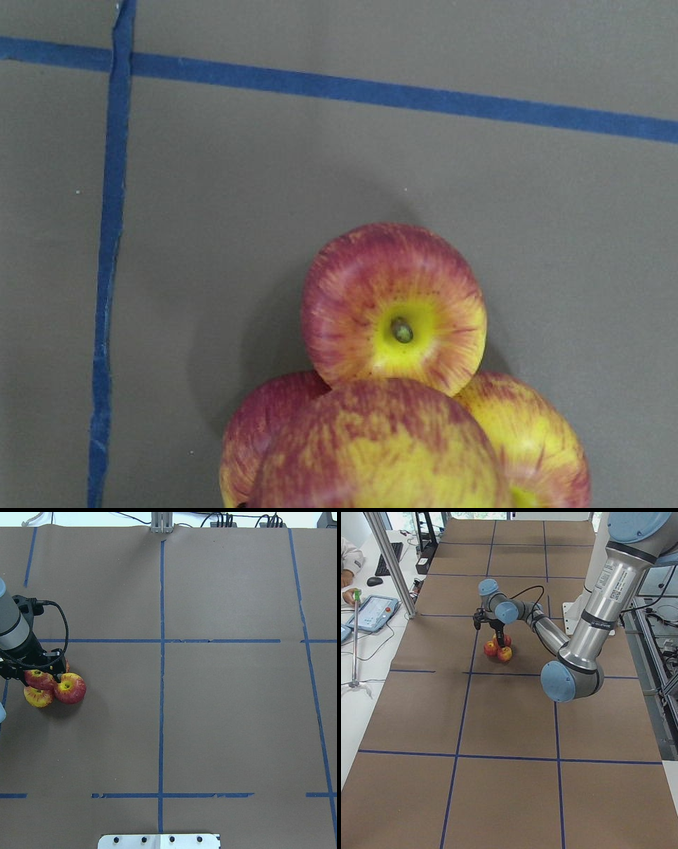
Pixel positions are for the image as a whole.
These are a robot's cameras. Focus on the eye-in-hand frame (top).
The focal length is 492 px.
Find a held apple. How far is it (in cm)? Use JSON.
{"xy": [377, 455], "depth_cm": 12.2}
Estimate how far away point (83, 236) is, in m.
0.22
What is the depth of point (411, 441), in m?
0.12
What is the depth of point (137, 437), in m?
0.24
